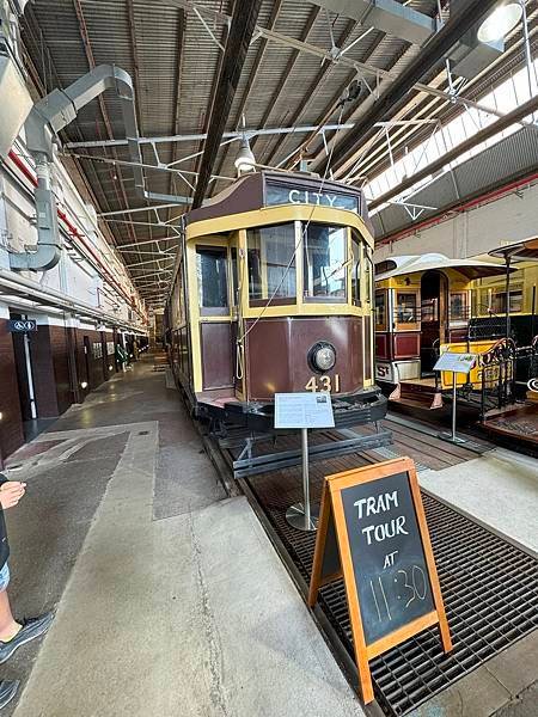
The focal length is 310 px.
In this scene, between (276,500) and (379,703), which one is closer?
(379,703)

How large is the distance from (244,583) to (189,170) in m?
9.22

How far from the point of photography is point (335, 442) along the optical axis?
3.72 metres

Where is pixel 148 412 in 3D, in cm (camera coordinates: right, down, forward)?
(-270, 122, 702)

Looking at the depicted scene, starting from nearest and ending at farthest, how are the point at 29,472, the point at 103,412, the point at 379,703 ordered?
the point at 379,703
the point at 29,472
the point at 103,412

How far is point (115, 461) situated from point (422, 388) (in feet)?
17.2

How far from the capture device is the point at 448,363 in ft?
14.3

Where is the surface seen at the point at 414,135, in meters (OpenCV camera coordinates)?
(3.78, -5.80, 8.13)

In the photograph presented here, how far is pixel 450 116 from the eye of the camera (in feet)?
23.9

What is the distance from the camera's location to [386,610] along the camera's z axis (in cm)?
146

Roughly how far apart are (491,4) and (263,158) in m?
6.26

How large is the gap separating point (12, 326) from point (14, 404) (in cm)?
122

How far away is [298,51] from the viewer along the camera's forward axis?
5.00 metres

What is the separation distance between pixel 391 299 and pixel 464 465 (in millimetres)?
3568

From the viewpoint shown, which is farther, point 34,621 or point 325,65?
point 325,65

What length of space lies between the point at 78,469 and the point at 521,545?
4605 millimetres

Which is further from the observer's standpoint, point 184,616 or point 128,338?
point 128,338

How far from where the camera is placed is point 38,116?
391 cm

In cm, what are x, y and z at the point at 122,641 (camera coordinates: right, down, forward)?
(-78, 150, 166)

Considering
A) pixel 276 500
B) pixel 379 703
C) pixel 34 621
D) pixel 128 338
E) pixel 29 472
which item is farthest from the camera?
pixel 128 338

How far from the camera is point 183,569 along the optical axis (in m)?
2.18

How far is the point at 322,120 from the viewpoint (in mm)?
6770

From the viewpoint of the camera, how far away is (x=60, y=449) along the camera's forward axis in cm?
474
